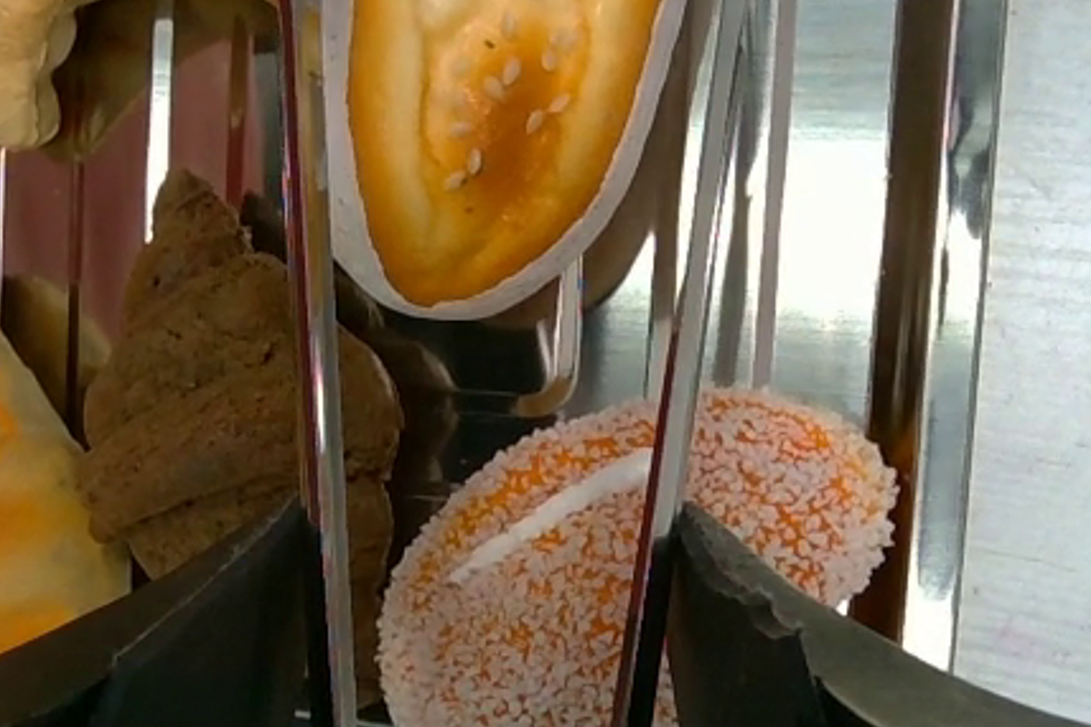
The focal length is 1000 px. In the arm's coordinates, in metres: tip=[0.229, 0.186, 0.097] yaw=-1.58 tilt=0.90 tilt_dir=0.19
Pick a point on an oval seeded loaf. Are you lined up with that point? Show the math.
Oval seeded loaf: pixel (494, 21)
Spot straight below the gripper: (549, 503)
Error right in the picture ≈ -0.006 m
Error up in the picture ≈ 0.085 m
Picture right, in the arm's axes = (cos(yaw), sin(yaw)) = (cos(-1.58), sin(-1.58)) = (-0.009, -1.000)
Picture up, in the arm's axes = (-sin(yaw), cos(yaw)) = (1.000, -0.009)
Move = error right · picture right + error up · picture up = -0.006 · (-0.009, -1.000) + 0.085 · (1.000, -0.009) = (0.085, 0.005) m
Goal = tip + move = (0.229, 0.186) + (0.085, 0.005) = (0.314, 0.191) m
Distance to move = √(0.085² + 0.005²) = 0.085 m
Lined up (within 0.02 m)? 0.085 ≥ 0.02, so no
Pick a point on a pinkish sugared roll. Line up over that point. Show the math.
Pinkish sugared roll: pixel (532, 608)
Spot straight below the gripper: (549, 503)
Error right in the picture ≈ -0.001 m
Error up in the picture ≈ -0.018 m
Picture right, in the arm's axes = (cos(yaw), sin(yaw)) = (cos(-1.58), sin(-1.58)) = (-0.009, -1.000)
Picture up, in the arm's axes = (-sin(yaw), cos(yaw)) = (1.000, -0.009)
Move = error right · picture right + error up · picture up = -0.001 · (-0.009, -1.000) + (-0.018) · (1.000, -0.009) = (-0.018, 0.001) m
Goal = tip + move = (0.229, 0.186) + (-0.018, 0.001) = (0.211, 0.187) m
Distance to move = √((-0.018)² + 0.001²) = 0.018 m
Lined up to begin with (within 0.02 m)? 0.018 < 0.02, so yes
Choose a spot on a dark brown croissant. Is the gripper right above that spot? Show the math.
Dark brown croissant: pixel (214, 390)
Spot straight below the gripper: (549, 503)
Error right in the picture ≈ -0.067 m
Error up in the picture ≈ 0.021 m
Picture right, in the arm's axes = (cos(yaw), sin(yaw)) = (cos(-1.58), sin(-1.58)) = (-0.009, -1.000)
Picture up, in the arm's axes = (-sin(yaw), cos(yaw)) = (1.000, -0.009)
Move = error right · picture right + error up · picture up = -0.067 · (-0.009, -1.000) + 0.021 · (1.000, -0.009) = (0.022, 0.067) m
Goal = tip + move = (0.229, 0.186) + (0.022, 0.067) = (0.251, 0.253) m
Distance to move = √(0.022² + 0.067²) = 0.071 m
Lined up (within 0.02 m)? 0.071 ≥ 0.02, so no
